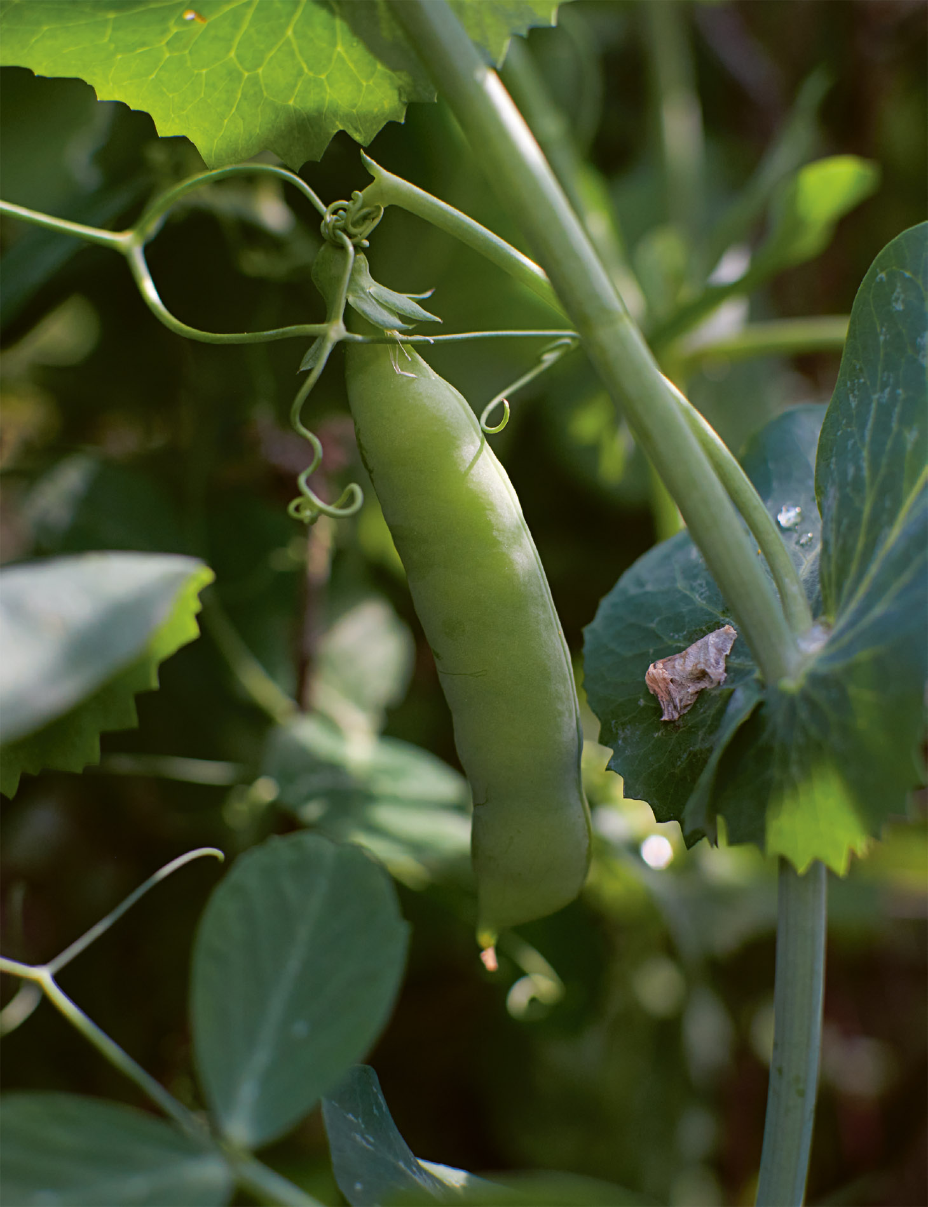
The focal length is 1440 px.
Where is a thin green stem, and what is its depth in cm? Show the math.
Location: (752, 518)
Endpoints: (672, 383), (810, 627)
Span in pixels = sqrt((810 - 672)**2 + (627 - 383)**2) = 280 px
Real span ~ 3.7 cm
Distance = focal length * real span / span in pixels = 1440 * 3.7 / 280 = 19.0 cm
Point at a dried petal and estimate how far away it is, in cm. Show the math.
Location: (690, 673)
Endpoints: (659, 700), (735, 631)
Span in pixels = sqrt((735 - 659)**2 + (700 - 631)**2) = 103 px
Real span ~ 1.5 cm
Distance = focal length * real span / span in pixels = 1440 * 1.5 / 103 = 21.0 cm
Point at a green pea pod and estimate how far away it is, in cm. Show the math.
Location: (481, 629)
Endpoints: (394, 344), (559, 904)
Span in pixels = sqrt((559 - 394)**2 + (904 - 344)**2) = 584 px
Real span ~ 8.0 cm
Distance = focal length * real span / span in pixels = 1440 * 8.0 / 584 = 19.7 cm
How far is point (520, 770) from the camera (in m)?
0.20
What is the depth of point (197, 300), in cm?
30.0
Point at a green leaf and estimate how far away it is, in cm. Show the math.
Location: (290, 980)
Endpoints: (239, 1145), (331, 843)
Span in pixels = sqrt((331 - 239)**2 + (1145 - 843)**2) = 316 px
Real span ~ 4.0 cm
Distance = focal length * real span / span in pixels = 1440 * 4.0 / 316 = 18.2 cm
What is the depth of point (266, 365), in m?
0.31
